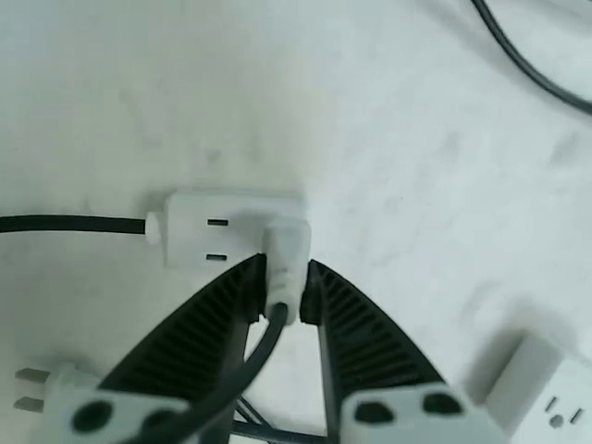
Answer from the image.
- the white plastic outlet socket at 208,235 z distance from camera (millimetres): 159
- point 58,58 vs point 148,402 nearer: point 148,402
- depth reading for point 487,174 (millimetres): 159
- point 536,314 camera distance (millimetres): 169
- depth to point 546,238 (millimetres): 163
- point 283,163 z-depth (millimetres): 161
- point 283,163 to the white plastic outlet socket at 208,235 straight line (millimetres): 40
